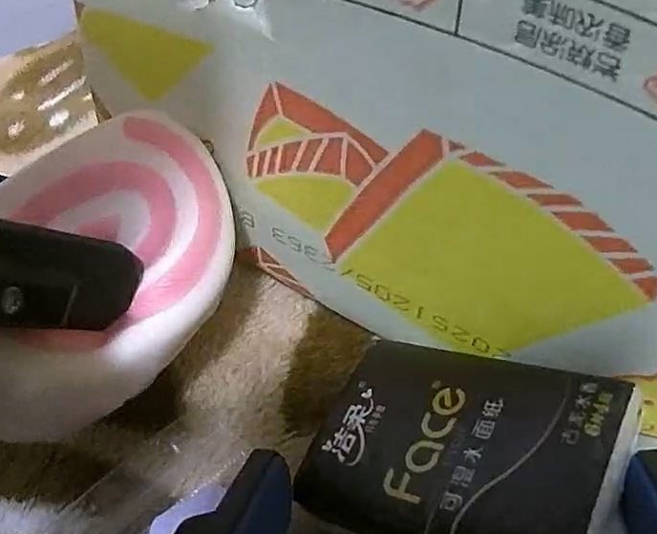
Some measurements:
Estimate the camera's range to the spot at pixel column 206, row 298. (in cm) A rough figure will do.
13 cm
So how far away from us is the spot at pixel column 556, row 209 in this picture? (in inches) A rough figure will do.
4 in
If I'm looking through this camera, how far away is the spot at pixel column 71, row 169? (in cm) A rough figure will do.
12 cm
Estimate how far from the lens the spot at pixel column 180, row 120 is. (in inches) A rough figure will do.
6 in
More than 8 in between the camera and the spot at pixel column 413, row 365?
No
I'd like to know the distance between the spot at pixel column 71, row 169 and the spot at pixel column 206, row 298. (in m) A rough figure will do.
0.04 m
